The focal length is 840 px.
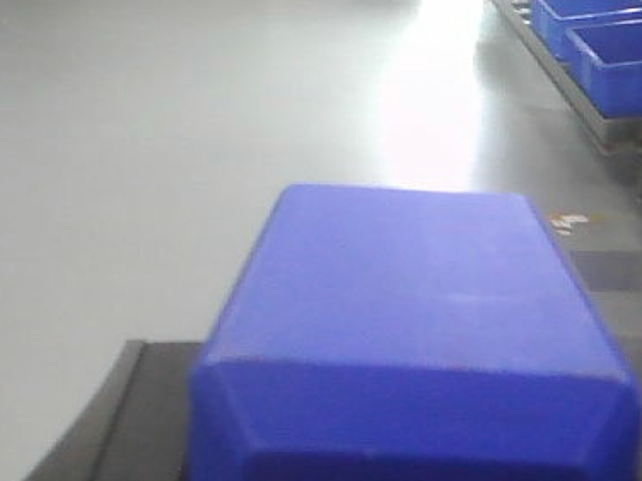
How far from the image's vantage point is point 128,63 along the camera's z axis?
3070 millimetres

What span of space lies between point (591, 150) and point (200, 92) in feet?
4.276

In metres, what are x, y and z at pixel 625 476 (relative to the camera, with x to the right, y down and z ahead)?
(0.026, 0.020, 0.073)

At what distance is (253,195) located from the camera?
7.488ft

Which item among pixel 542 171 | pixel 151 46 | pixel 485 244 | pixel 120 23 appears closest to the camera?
pixel 485 244

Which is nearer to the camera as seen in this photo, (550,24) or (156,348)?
(156,348)

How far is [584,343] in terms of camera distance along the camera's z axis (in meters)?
0.076

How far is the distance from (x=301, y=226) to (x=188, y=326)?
173.6 cm

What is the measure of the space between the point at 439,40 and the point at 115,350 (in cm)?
210.2

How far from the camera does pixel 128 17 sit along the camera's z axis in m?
3.503

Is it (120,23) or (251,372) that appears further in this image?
(120,23)

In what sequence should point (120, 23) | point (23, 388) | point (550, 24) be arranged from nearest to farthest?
point (23, 388), point (550, 24), point (120, 23)

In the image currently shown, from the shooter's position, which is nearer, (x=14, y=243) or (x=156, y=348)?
(x=156, y=348)

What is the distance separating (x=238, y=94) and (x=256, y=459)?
2857 millimetres

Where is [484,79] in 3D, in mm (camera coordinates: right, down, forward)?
(593, -588, 3010)

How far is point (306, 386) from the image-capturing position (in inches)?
2.86

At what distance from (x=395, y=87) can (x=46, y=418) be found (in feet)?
5.726

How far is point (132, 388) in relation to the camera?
9.4 cm

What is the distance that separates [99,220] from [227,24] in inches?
61.92

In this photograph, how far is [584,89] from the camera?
2.356 metres

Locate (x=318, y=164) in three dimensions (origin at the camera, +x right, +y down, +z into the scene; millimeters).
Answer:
(-8, -219, 2427)

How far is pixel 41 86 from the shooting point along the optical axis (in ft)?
9.497

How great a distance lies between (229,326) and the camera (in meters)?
0.080
